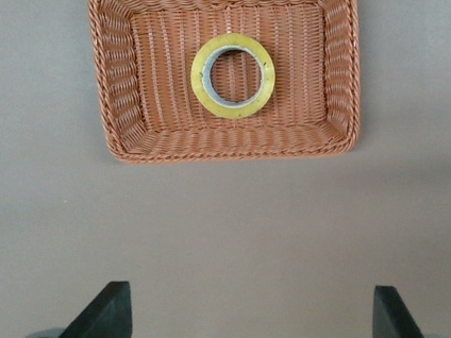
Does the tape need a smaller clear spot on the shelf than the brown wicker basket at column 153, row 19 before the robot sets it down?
yes
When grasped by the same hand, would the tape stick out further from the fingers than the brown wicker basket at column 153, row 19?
no
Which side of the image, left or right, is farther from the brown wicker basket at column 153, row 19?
right
